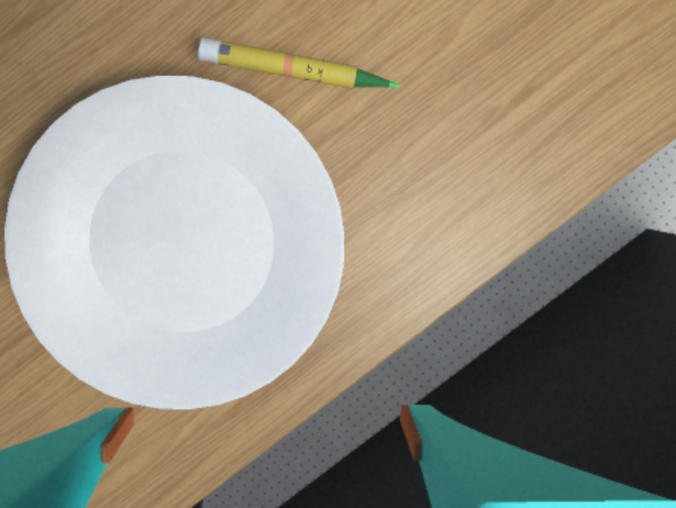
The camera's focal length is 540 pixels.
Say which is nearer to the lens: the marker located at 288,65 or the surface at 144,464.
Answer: The marker located at 288,65.
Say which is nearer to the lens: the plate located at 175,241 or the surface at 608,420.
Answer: The plate located at 175,241.
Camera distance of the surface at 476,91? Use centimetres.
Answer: 37.5 centimetres.
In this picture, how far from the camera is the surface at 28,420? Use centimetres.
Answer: 39.2 centimetres.
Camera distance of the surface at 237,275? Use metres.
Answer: 0.381 metres.
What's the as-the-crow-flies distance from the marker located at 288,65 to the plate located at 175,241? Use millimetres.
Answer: 143 millimetres.
